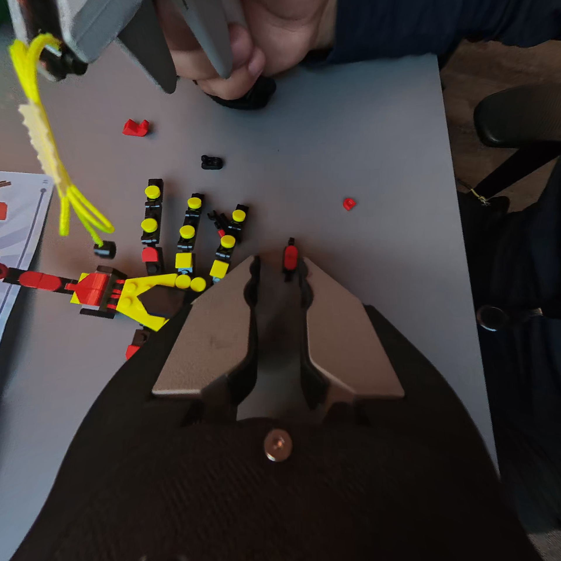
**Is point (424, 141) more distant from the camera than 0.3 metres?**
No.

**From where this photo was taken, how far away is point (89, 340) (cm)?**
13.2 centimetres.

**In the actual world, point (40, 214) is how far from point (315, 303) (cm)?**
17.6 centimetres.

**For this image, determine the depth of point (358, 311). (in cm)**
9.1 centimetres.

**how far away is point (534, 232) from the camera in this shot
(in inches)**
10.1 inches.

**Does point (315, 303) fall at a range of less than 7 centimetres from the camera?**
No.

